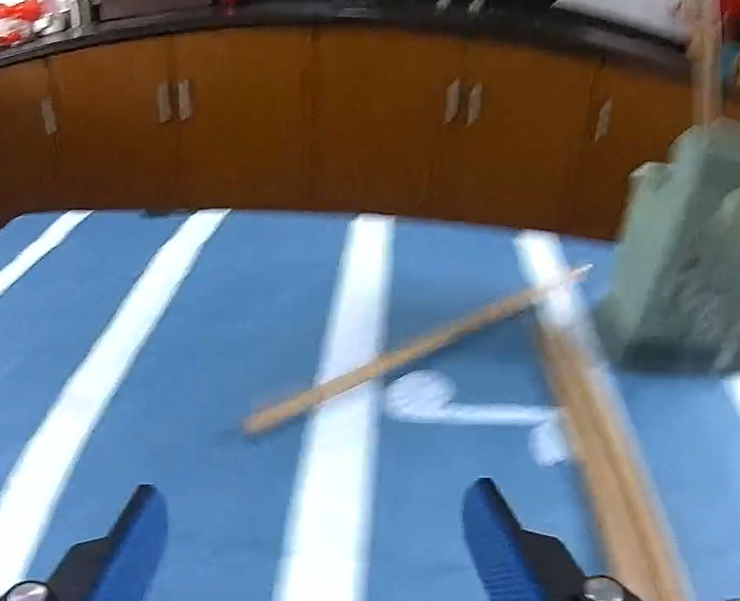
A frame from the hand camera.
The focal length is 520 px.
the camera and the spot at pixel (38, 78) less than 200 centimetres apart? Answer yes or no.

Yes

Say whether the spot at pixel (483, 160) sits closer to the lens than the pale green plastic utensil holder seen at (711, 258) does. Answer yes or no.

No

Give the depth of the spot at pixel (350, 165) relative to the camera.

138.9 centimetres

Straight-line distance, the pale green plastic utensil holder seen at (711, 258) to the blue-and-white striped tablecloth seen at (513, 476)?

15.8 centimetres

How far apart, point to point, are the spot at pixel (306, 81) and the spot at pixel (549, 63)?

64.5 centimetres

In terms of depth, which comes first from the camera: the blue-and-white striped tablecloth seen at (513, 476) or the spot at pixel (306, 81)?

The blue-and-white striped tablecloth seen at (513, 476)

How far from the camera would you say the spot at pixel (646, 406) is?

26.2 centimetres

